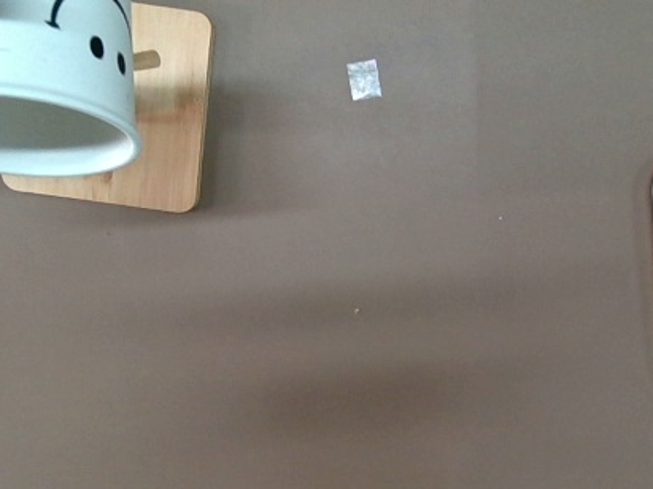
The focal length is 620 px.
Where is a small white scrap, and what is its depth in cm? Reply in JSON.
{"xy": [363, 81], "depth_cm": 50.2}
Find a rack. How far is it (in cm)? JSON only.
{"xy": [167, 111], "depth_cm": 49.6}
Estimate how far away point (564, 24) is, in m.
0.497
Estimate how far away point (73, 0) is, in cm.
22.9
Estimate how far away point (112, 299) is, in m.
0.532
